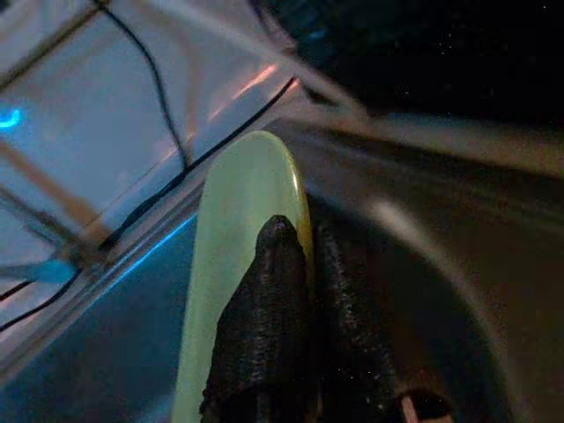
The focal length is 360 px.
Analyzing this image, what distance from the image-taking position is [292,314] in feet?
0.211

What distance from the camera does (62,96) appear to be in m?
0.382

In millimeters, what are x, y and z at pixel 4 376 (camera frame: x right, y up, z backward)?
(-286, -175, -365)

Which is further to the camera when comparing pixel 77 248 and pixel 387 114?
pixel 77 248

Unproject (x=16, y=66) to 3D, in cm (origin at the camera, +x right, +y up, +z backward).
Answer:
(-26.8, 14.2, -35.6)

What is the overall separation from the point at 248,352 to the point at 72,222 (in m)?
0.448

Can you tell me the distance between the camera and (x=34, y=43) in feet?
1.161

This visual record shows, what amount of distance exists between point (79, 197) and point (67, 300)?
4.69 inches

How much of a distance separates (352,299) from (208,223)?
178 millimetres

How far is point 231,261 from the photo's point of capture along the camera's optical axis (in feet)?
0.687

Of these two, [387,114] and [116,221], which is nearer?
[387,114]

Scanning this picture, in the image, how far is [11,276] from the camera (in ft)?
1.360

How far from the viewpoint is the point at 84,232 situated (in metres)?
0.436

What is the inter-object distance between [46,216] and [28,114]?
0.111 metres

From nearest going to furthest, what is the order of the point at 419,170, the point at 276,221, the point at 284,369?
the point at 284,369, the point at 276,221, the point at 419,170

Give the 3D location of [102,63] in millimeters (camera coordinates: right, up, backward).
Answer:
(-195, 156, -383)

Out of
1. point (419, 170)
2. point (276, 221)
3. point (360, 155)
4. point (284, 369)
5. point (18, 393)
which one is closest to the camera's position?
point (284, 369)

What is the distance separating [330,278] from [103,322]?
38.0 centimetres

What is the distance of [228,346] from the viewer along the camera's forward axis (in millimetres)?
62

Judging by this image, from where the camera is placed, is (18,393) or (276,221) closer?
(276,221)

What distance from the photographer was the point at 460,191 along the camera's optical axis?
148mm

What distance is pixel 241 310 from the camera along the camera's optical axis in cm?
6.7

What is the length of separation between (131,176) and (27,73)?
14.5 centimetres
